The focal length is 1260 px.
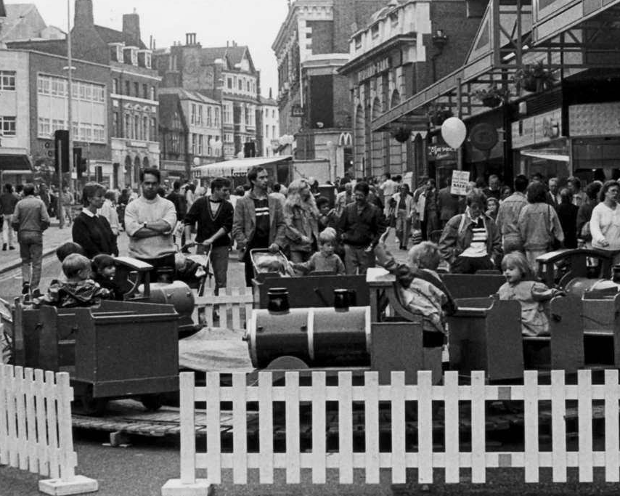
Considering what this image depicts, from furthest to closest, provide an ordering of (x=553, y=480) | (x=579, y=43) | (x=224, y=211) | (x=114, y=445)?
(x=579, y=43) > (x=224, y=211) > (x=114, y=445) > (x=553, y=480)

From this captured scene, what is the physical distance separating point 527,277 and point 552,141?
2178cm

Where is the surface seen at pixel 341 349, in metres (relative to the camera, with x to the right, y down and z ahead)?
(0.20, 0.64, 7.93)

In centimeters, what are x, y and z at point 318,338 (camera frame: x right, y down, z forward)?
(5, 56, 792)

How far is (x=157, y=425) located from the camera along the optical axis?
7.96m

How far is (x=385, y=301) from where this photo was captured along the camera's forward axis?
8089mm

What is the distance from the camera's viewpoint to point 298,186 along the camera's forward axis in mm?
15517

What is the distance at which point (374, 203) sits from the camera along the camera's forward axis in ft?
55.0

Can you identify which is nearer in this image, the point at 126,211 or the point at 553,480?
the point at 553,480

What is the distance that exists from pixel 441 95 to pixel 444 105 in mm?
2442

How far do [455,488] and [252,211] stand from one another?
975 cm

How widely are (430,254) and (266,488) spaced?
267 cm

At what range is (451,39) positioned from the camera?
52881 mm

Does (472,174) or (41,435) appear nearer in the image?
(41,435)

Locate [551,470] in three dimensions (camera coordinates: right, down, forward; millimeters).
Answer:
(1379, 1272, 7220)

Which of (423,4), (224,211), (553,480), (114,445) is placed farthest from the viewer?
(423,4)

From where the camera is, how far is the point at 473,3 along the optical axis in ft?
145

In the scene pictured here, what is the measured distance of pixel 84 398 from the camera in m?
8.45

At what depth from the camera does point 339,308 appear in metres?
8.07

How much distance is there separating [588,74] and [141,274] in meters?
19.2

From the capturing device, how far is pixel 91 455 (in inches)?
302

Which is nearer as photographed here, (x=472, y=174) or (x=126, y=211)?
(x=126, y=211)

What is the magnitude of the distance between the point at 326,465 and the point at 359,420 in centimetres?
141
